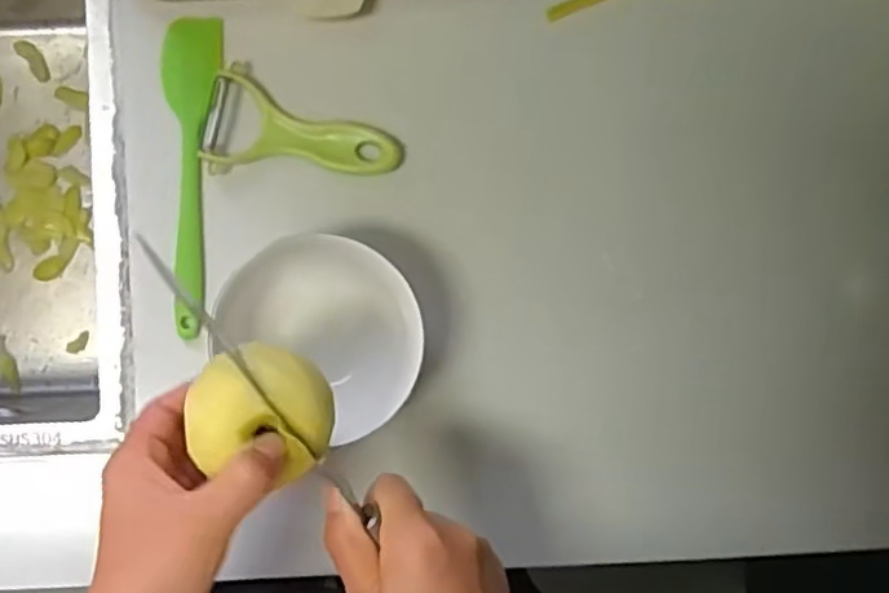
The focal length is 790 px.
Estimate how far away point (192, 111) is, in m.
0.513
